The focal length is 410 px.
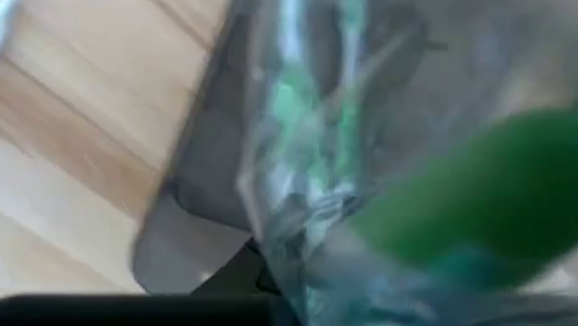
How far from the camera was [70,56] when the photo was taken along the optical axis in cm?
22.5

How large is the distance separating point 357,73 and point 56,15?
6.99 inches

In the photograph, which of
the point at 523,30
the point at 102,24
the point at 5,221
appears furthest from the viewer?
the point at 523,30

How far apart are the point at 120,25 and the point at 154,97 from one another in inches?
1.73

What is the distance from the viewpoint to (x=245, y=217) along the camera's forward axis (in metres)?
0.276

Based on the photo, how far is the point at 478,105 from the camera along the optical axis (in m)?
0.277

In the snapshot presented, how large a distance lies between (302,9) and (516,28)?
0.146m

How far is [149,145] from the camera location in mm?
249

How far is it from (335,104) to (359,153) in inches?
1.50

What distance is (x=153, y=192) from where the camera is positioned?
25.9 centimetres

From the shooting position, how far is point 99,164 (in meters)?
0.247

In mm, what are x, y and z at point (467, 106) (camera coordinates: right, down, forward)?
(121, -38, 276)

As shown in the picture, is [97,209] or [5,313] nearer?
[5,313]

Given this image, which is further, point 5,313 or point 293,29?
point 293,29

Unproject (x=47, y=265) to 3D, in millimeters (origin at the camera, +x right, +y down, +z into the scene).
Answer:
(-153, 65, 261)

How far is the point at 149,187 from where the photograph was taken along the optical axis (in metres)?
0.258

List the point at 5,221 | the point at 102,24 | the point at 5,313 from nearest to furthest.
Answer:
the point at 5,313 < the point at 102,24 < the point at 5,221

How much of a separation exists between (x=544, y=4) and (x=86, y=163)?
311mm

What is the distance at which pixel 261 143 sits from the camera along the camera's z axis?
0.263 meters

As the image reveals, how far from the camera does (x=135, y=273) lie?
27.4cm

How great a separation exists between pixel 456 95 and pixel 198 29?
0.563ft

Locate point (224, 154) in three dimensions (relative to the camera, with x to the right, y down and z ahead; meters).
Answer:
(-0.041, -0.005, 0.260)

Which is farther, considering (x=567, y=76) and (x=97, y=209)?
(x=567, y=76)
